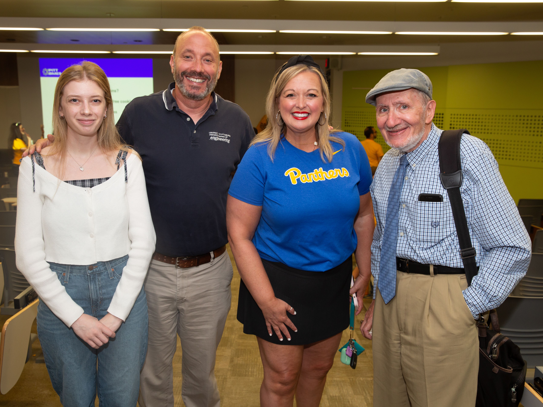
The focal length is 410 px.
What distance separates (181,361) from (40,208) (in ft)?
5.25

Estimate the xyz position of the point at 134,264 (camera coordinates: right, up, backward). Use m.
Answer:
(-0.52, -0.23, -1.55)

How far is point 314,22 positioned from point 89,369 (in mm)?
5612

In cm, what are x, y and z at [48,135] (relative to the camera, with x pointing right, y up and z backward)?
(-86, 26, -157)

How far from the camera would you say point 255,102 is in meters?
13.1

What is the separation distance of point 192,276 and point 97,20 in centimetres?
541

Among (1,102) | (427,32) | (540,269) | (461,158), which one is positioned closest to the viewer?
(461,158)

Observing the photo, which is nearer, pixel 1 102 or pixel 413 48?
pixel 413 48

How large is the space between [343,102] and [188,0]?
247 inches

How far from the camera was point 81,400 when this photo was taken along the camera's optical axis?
60.8 inches

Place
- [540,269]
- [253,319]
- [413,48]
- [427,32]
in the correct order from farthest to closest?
[413,48]
[427,32]
[540,269]
[253,319]

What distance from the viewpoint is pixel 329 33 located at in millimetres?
10251

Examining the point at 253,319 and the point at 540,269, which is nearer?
the point at 253,319

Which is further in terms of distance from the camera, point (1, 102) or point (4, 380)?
point (1, 102)

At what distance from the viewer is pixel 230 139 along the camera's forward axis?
2.00m

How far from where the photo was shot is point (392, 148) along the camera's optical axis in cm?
170

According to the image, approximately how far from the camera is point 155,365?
6.57ft

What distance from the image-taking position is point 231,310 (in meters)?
4.07

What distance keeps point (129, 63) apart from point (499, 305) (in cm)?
838

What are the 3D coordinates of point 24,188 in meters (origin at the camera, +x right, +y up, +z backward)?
(-0.87, 0.05, -1.43)

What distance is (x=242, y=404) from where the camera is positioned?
260cm

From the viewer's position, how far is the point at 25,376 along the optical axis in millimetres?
2907

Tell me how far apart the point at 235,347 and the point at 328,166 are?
220 cm
